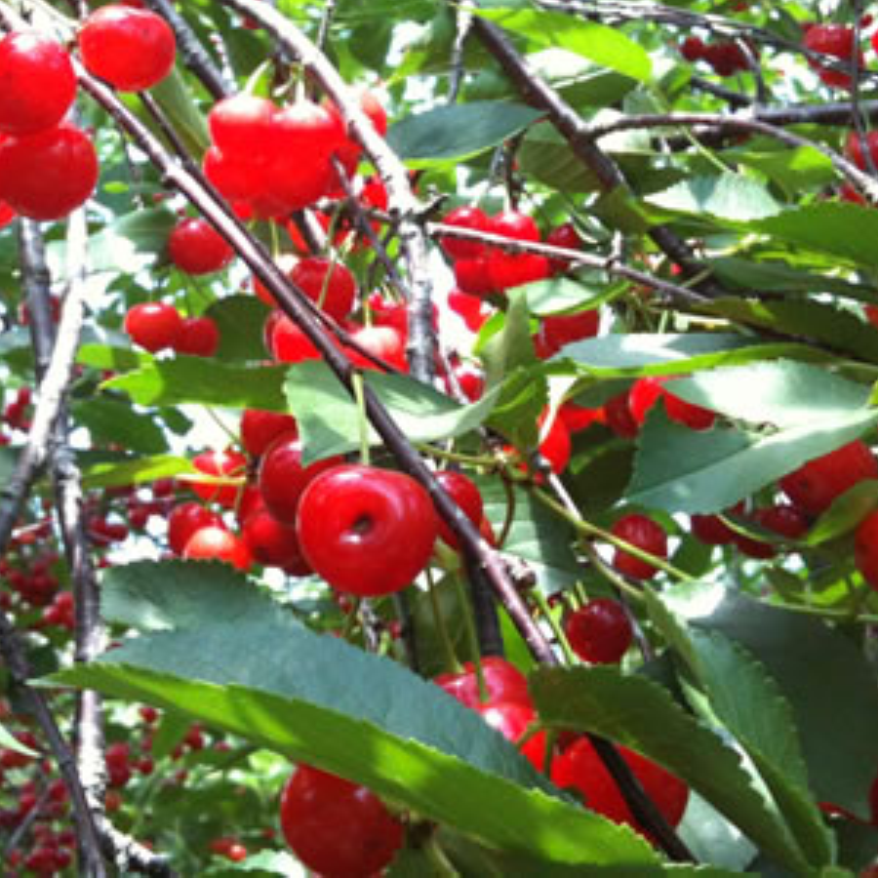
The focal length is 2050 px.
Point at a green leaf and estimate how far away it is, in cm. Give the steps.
Location: (358, 730)
Endpoints: (130, 642), (651, 853)
Span in pixels = sqrt((651 - 130)**2 + (853 - 642)**2) = 562 px
True span ~ 6.6 cm
Depth = focal length * true span / span in pixels = 2050 * 6.6 / 562 = 24.1 cm
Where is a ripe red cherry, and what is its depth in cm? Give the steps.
Location: (367, 528)
Endpoints: (299, 501), (428, 554)
Span in pixels = sqrt((428 - 299)**2 + (554 - 501)**2) = 139 px
True span ~ 2.0 cm
Depth = focal length * true span / span in pixels = 2050 * 2.0 / 139 = 29.5 cm
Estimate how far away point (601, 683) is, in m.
0.26
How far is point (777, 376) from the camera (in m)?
0.33
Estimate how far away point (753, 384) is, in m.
0.33
